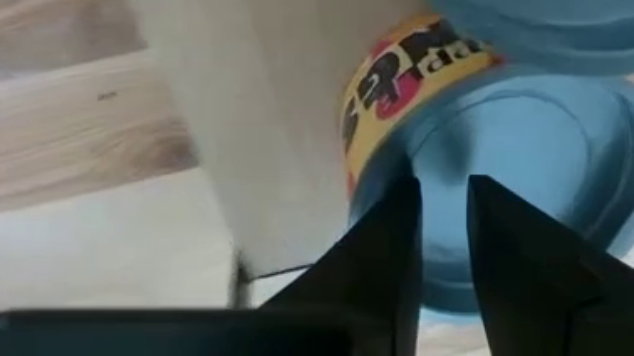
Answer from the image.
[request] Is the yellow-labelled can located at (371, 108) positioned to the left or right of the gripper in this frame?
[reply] left
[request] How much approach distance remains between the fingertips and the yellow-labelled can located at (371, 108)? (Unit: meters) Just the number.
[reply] 0.01
